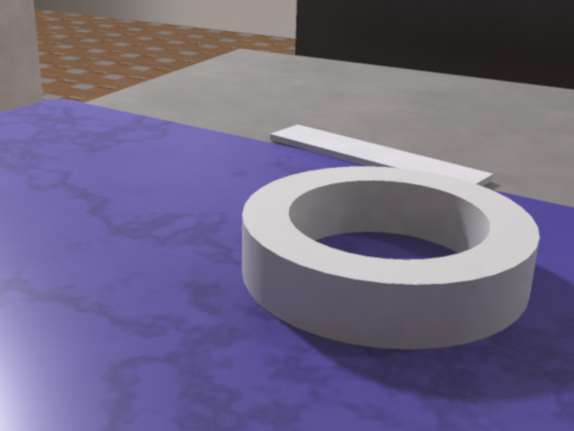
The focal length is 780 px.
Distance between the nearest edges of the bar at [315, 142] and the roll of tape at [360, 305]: 4.5 centimetres
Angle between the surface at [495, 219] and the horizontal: 0°
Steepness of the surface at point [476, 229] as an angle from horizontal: 90°
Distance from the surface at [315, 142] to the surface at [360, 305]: 20.6 centimetres
